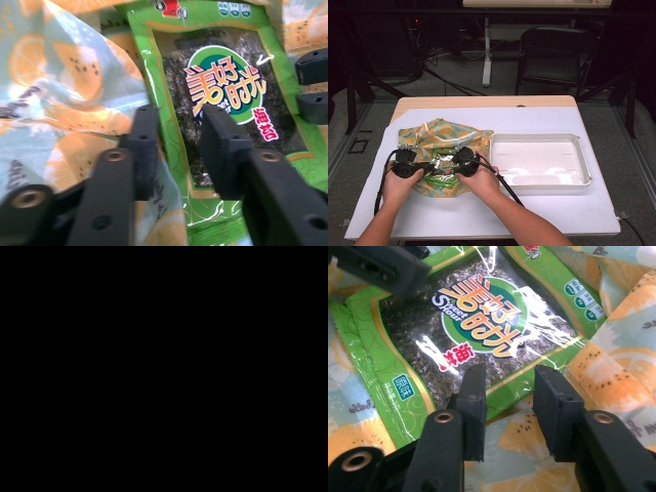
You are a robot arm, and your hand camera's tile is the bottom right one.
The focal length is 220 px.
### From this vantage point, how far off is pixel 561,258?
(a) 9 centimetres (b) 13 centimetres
b

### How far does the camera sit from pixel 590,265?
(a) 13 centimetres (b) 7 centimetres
a

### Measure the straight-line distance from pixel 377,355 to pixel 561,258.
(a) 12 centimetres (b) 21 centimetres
a

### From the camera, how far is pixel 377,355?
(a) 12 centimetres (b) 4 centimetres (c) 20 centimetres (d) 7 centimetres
a

